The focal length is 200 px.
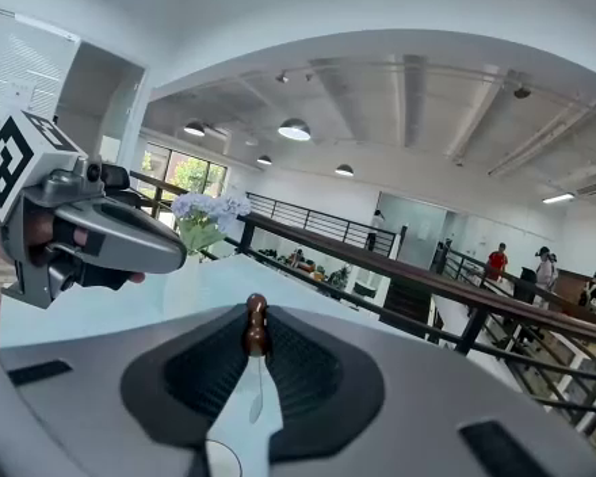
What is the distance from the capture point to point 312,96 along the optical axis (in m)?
3.327

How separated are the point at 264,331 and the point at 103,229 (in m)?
0.132

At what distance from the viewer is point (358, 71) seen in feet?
8.516

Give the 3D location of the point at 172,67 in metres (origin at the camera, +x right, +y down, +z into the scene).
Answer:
(-1.399, -1.968, 1.554)

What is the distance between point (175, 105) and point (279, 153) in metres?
3.040

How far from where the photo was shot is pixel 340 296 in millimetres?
1019

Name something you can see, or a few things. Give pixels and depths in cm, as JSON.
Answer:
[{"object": "spoon", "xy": [256, 328], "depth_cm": 10.9}]

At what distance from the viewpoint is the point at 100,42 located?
0.870m

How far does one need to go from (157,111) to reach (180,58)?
255.5cm

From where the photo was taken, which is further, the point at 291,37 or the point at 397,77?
the point at 397,77

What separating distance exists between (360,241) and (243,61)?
17.733 feet

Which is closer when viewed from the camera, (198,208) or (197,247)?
(198,208)

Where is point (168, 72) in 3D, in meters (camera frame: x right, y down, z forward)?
(-1.462, -1.919, 1.579)

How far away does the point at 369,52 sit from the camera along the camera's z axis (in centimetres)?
94.8

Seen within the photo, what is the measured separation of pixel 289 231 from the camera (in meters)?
1.110

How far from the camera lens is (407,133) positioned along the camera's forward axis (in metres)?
4.193

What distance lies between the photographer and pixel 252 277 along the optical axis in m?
0.900

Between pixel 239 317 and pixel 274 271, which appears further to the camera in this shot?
pixel 274 271
